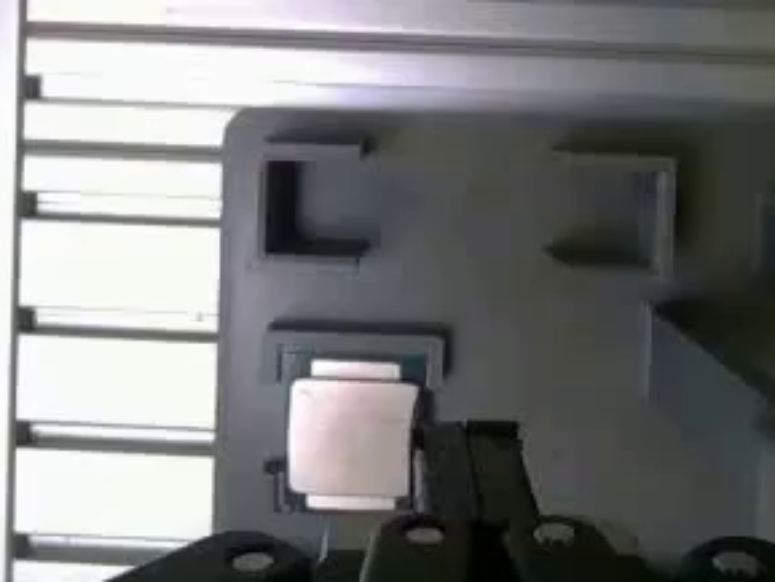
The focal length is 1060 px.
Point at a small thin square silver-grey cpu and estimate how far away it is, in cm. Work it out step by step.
Pixel: (349, 435)
Edge pixels: (349, 512), (354, 383)
Apparent size = sqrt((354 - 349)^2 + (512 - 383)^2) = 129 px
Real size: about 4.2 cm
Depth = focal length * real size / apparent size = 1060 * 4.2 / 129 = 34.5 cm
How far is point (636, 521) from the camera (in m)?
0.354
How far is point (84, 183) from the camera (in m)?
0.360
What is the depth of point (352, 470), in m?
0.339
